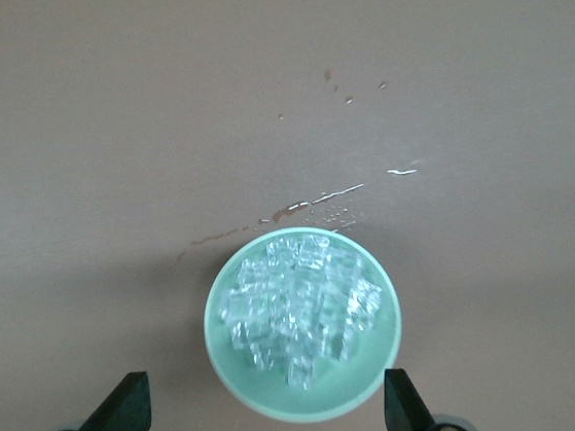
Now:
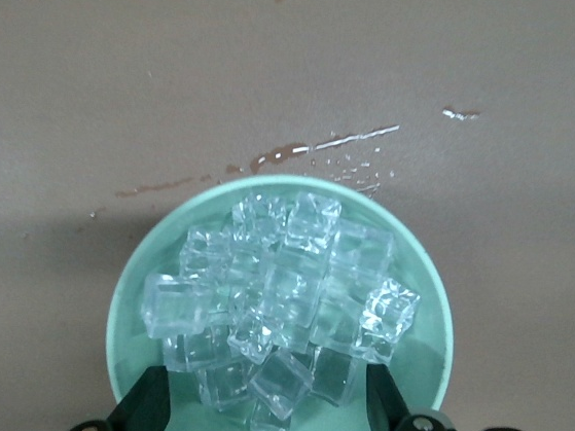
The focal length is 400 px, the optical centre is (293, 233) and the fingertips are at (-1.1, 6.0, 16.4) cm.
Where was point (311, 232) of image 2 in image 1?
[313, 257]
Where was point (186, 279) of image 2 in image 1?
[243, 290]
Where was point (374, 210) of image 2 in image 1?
[349, 243]
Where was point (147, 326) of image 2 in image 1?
[225, 319]
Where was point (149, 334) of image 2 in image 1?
[226, 324]
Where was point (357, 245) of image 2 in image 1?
[341, 261]
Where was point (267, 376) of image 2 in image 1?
[296, 346]
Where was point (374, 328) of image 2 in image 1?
[357, 310]
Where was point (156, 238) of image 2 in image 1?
[226, 269]
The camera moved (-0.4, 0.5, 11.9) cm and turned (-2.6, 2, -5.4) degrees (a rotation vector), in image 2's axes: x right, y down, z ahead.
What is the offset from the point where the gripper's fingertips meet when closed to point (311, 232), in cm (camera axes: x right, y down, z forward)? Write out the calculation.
Same point in image 1: (313, 257)
Lens distortion: small
Without the rotation = (313, 257) rotated by (2.6, -2, 5.4) degrees = (298, 240)
Disparity in x = 298 − 311 = -13 px
Pixels from centre = 298 − 293 = 5 px
Depth = (focal length × move right − pixels from centre × move ahead) / disparity = (400 × (-0.4) − 5 × 11.9) / (-13) = (-160 − 59.5) / (-13) = -219.5 / (-13) = 16.9 cm
Right of the camera = (x − centre x) × depth / focal length = (311 − 293) × 16.9 / 400 = 0.8 cm
Down from the camera = (y − centre y) × depth / focal length = (232 − 233) × 16.9 / 400 = 0.0 cm
From the fingertips = (right, down, depth) − fingertips = (0.8, 0.0, 16.9) − (-1.1, 6.0, 16.4) = (1.9, -6.0, 0.5) cm
If I closed now, would that point be between the fingertips? no
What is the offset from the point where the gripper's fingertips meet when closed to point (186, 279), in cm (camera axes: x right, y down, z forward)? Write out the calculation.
Same point in image 1: (243, 290)
Lens distortion: small
Without the rotation = (243, 290) rotated by (2.6, -2, 5.4) degrees = (225, 266)
Disparity in x = 225 − 186 = 39 px
Pixels from centre = 225 − 293 = -68 px
Depth = (focal length × move right − pixels from centre × move ahead) / disparity = (400 × (-0.4) − (-68) × 11.9) / 39 = (-160 − (-809.2)) / 39 = 649.2 / 39 = 16.6 cm
Right of the camera = (x − centre x) × depth / focal length = (186 − 293) × 16.6 / 400 = -4.4 cm
Down from the camera = (y − centre y) × depth / focal length = (279 − 233) × 16.6 / 400 = 1.9 cm
From the fingertips = (right, down, depth) − fingertips = (-4.4, 1.9, 16.6) − (-1.1, 6.0, 16.4) = (-3.3, -4.1, 0.2) cm
If I closed now, would that point be between the fingertips? no
